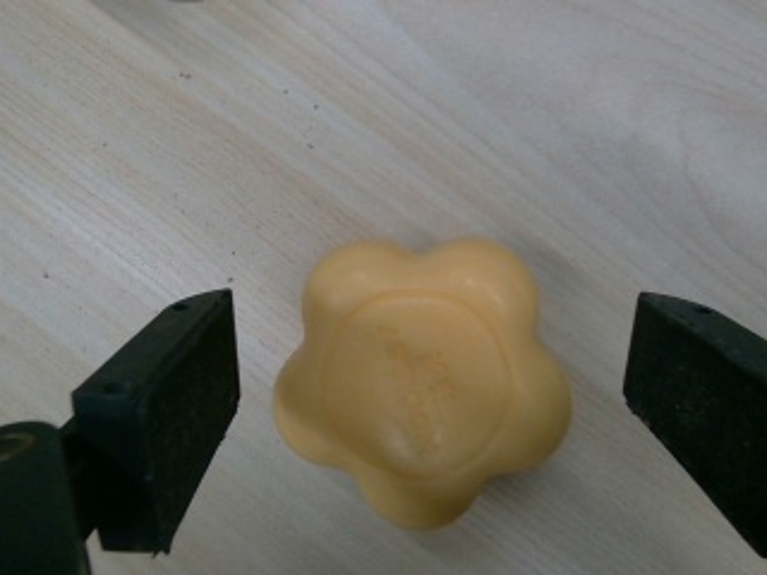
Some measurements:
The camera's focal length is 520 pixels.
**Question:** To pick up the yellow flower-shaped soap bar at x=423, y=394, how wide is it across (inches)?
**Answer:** around 2.3 in

